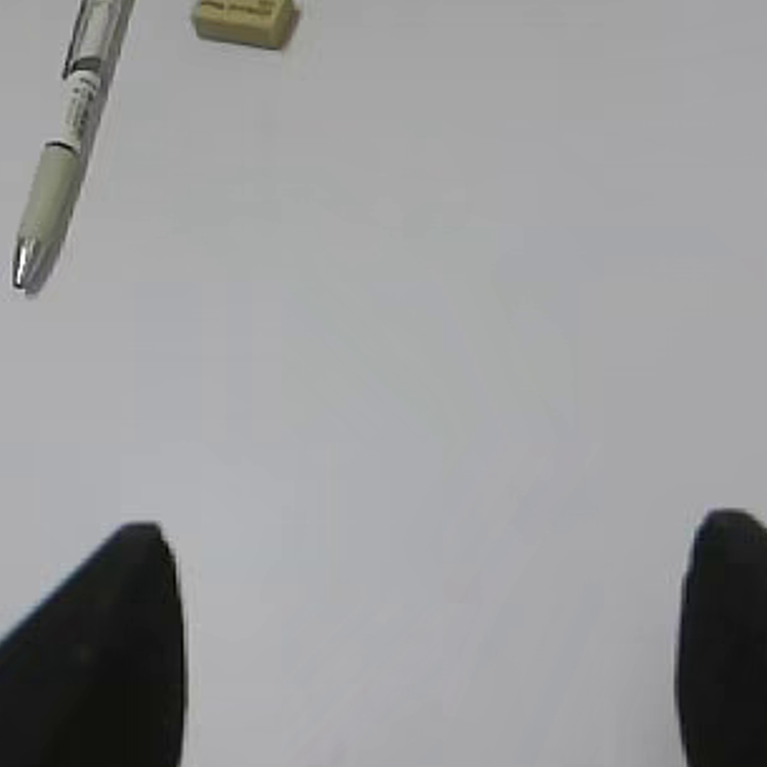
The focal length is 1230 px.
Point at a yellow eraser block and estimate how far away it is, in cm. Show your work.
Location: (237, 11)
Opposite edges: (196, 5), (293, 18)
Apparent span = sqrt((293 - 196)^2 + (18 - 5)^2) = 98 px
Real span: about 3.5 cm
Depth = focal length * real span / apparent span = 1230 * 3.5 / 98 = 43.9 cm
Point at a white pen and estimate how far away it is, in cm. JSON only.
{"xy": [104, 11], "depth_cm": 44.3}
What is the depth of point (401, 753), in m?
0.31
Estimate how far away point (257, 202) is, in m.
0.40
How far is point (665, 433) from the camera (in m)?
0.35
